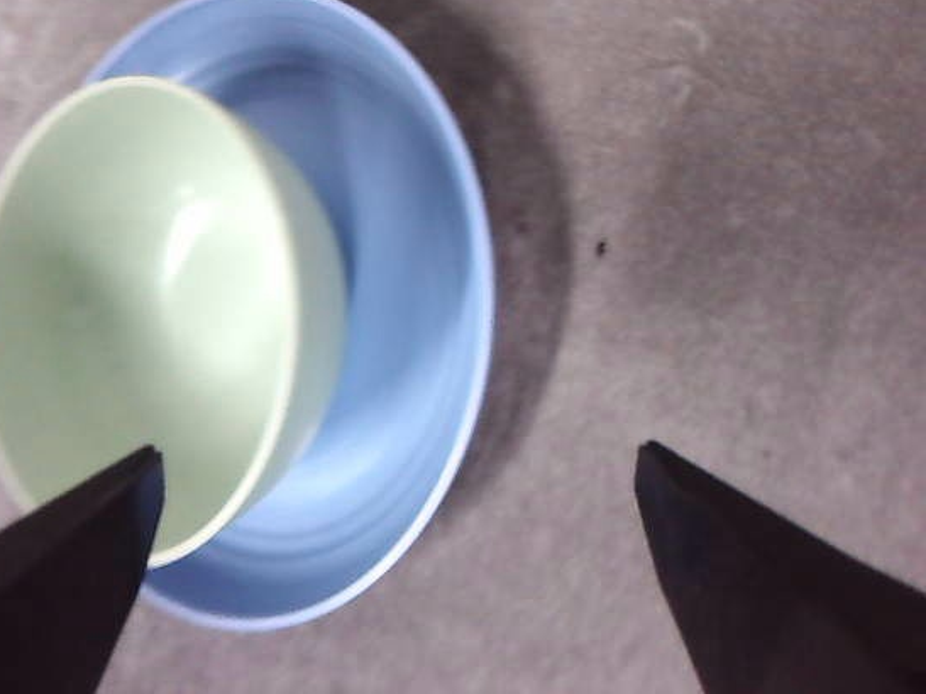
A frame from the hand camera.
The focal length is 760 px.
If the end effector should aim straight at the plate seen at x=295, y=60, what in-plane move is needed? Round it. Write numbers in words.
left three centimetres / up five centimetres
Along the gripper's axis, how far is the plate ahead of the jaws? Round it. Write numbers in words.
sixteen centimetres
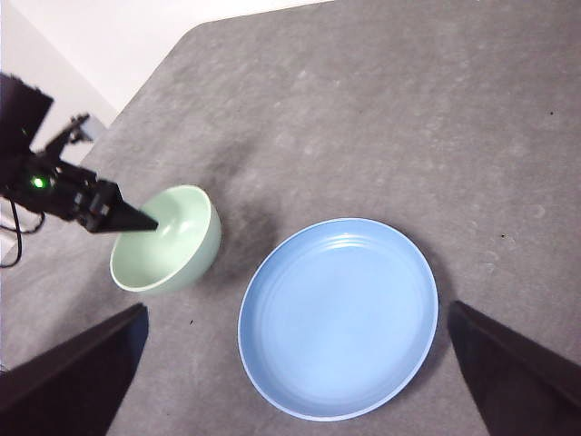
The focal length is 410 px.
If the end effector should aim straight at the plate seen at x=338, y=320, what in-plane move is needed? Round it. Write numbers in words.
right four centimetres / down seventeen centimetres
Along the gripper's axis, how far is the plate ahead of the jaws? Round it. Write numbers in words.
twenty-three centimetres
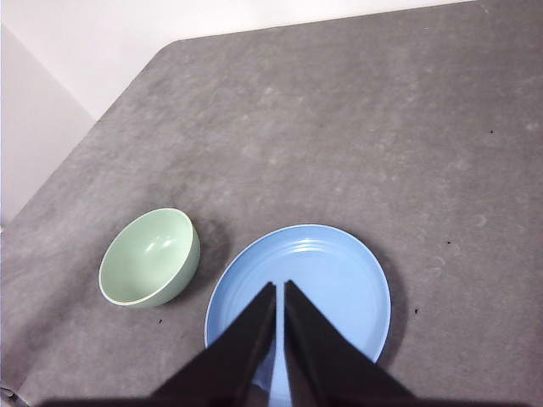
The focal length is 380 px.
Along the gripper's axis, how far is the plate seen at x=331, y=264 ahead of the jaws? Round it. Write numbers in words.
twenty-seven centimetres
